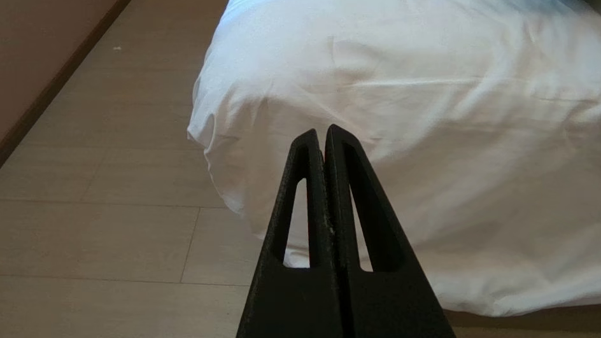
point <543, 2> camera depth (mm) ... 417
distance from camera to point <26, 112> (mm) ... 1196
depth reading for point <350, 8> (mm) ... 418
point <84, 29> distance from viewpoint (mm) ... 1510
point <573, 143> camera depth (mm) ... 378
point <108, 230> vs point <503, 112> nearer camera ... point <503, 112>
measured distance point <350, 8> to point <543, 2> (mm) ... 194
dist point <573, 143> to point <503, 112> (mm) ... 74
